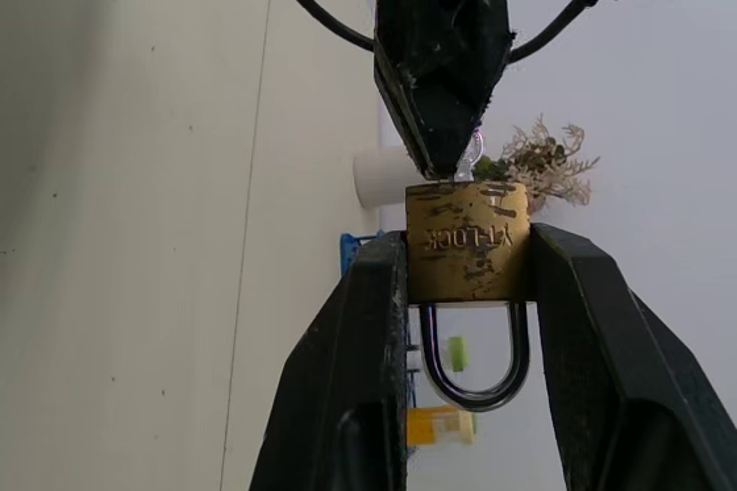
Ignore everything else; how wide is the brass padlock? Tell me briefly.
=> The estimated width of the brass padlock is 0.023 meters.
